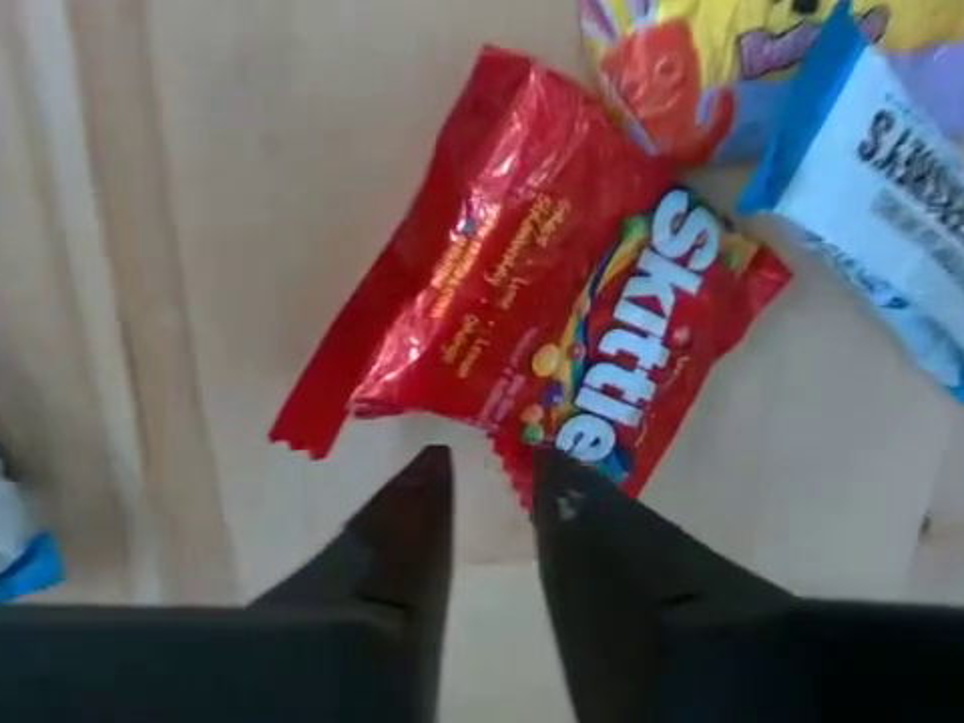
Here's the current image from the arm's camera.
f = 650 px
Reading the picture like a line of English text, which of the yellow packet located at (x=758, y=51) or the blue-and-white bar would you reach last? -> the blue-and-white bar
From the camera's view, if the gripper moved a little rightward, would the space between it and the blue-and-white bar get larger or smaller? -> smaller
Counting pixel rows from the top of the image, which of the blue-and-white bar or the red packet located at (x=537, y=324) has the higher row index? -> the red packet
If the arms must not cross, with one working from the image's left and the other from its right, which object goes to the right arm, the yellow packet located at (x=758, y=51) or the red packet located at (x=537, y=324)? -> the yellow packet
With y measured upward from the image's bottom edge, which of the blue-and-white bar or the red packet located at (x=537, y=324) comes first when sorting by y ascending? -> the red packet
